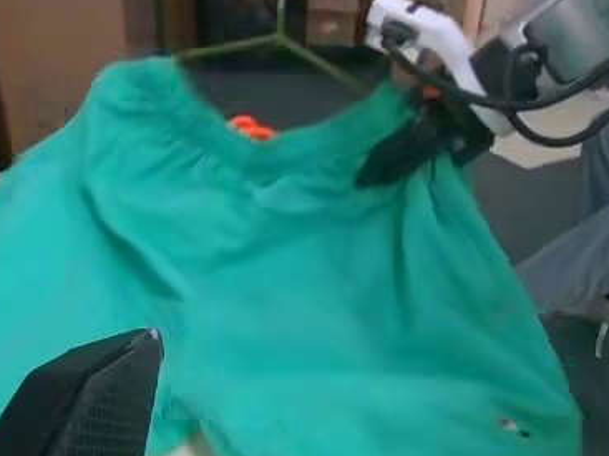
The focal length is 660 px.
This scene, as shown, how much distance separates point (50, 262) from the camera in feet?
1.34

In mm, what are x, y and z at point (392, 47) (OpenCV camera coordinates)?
(53, -107, 400)

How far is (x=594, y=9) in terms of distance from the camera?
353 mm

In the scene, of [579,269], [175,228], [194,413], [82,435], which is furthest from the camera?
[579,269]

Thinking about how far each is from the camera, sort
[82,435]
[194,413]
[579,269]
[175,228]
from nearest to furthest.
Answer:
[82,435], [194,413], [175,228], [579,269]

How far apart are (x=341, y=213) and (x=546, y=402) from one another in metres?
0.18

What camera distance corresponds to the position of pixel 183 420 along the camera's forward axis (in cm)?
32.5

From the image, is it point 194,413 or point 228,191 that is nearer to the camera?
point 194,413

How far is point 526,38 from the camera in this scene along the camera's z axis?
0.37 metres

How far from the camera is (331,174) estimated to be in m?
0.45

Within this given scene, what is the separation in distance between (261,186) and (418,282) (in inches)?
5.06

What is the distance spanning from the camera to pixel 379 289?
412 millimetres

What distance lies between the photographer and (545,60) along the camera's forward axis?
371 millimetres

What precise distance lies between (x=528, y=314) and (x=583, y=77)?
138 mm

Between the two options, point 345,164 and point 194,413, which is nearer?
point 194,413

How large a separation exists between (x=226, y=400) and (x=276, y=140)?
7.44 inches

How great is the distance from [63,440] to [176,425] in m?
0.27

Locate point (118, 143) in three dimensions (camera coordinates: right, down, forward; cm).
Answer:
(-12.3, -5.6, 44.8)

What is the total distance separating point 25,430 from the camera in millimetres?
68

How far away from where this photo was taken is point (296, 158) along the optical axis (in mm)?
449

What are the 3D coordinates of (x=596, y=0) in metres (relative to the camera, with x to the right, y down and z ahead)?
(0.155, -0.120, 0.351)

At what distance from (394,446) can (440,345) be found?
8.0cm

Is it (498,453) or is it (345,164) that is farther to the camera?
(345,164)
